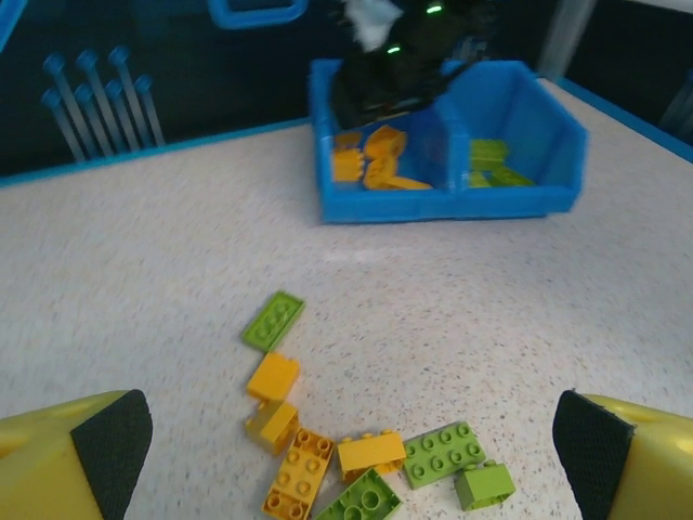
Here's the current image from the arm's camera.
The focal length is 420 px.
In camera coordinates, the loose legos at (298, 471) has a depth of 12 inches.
Along the camera's viewing axis, the point at (639, 302) is 18 inches out.
As far as I can tell, the point at (572, 20) is 32 inches from the camera.
